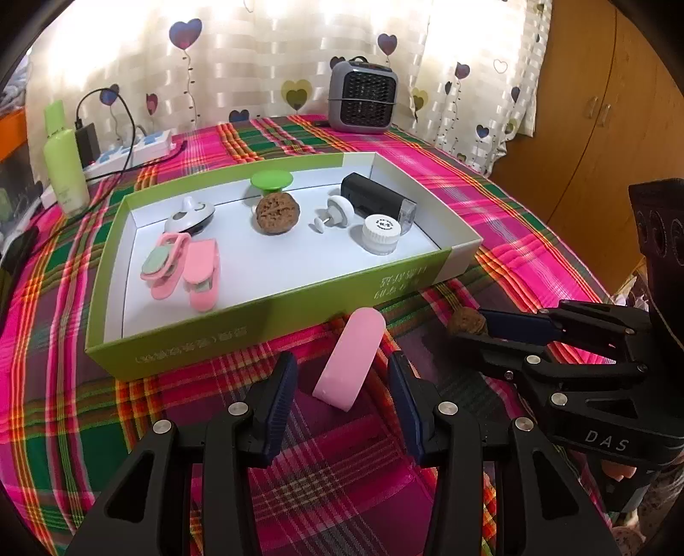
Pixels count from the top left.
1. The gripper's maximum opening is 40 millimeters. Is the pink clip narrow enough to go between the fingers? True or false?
true
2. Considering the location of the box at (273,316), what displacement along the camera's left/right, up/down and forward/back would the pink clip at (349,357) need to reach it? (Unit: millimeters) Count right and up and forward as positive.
[-34, 17, 6]
